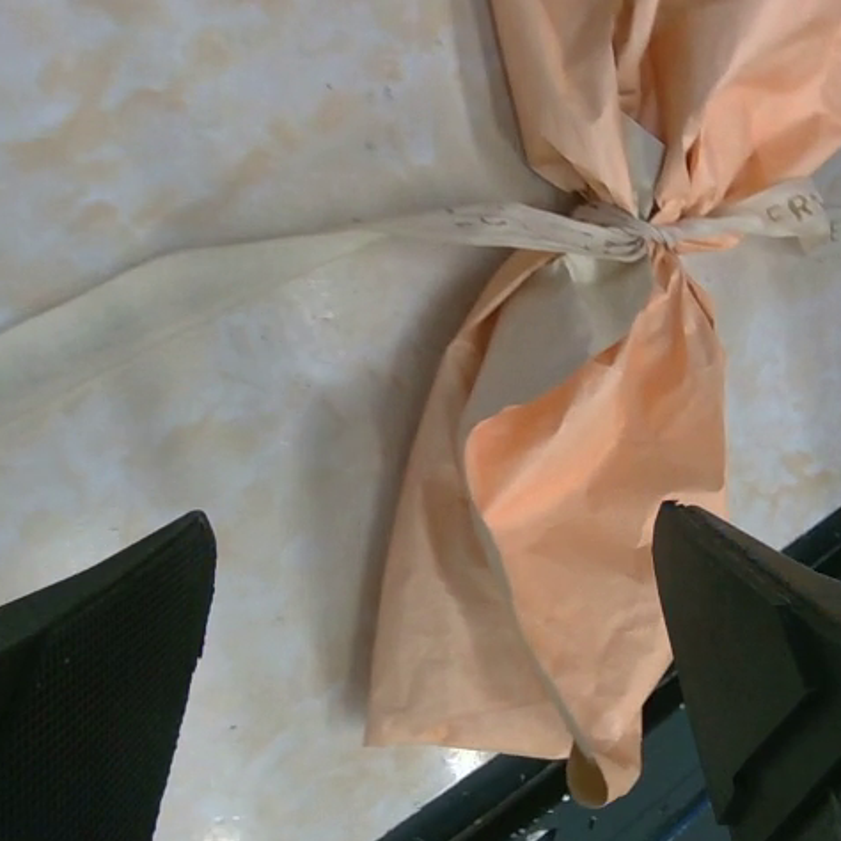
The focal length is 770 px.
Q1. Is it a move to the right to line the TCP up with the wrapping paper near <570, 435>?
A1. Yes.

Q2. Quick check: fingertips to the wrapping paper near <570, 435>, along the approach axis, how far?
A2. ~8.4 centimeters.

